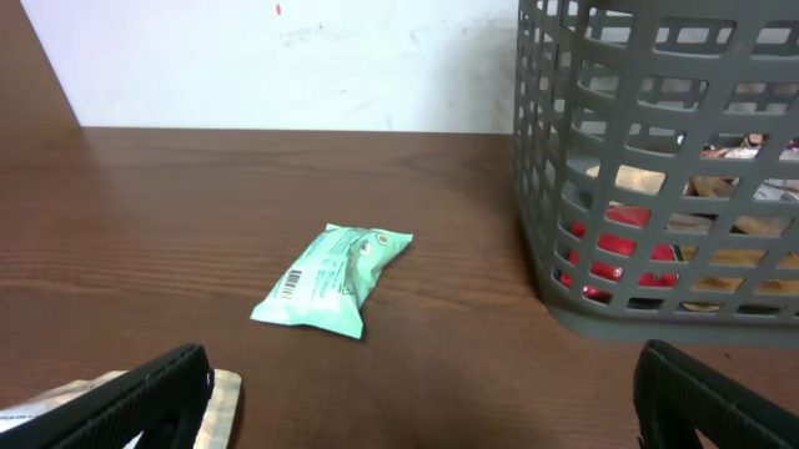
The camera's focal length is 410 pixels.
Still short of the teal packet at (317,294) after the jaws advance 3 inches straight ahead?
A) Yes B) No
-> A)
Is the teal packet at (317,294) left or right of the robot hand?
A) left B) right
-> A)
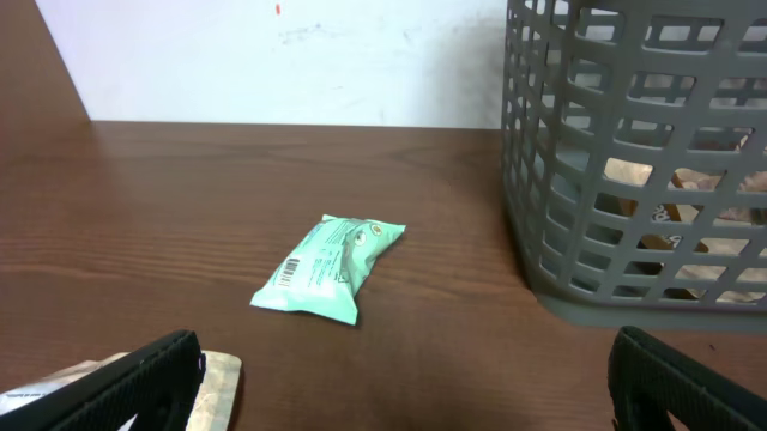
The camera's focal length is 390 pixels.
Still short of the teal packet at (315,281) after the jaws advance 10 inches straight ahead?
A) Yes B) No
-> B)
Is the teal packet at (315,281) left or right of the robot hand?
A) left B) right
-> A)
